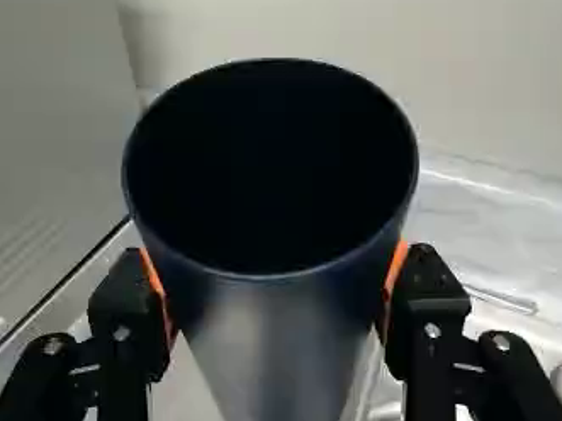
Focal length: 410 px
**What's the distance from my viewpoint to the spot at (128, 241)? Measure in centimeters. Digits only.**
35.9

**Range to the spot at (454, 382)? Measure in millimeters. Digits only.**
115

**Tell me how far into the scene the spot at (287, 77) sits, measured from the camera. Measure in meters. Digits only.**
0.132

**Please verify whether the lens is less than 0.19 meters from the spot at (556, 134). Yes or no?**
No

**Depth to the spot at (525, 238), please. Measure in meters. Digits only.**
0.315

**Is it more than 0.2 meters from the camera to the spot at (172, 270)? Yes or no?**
No

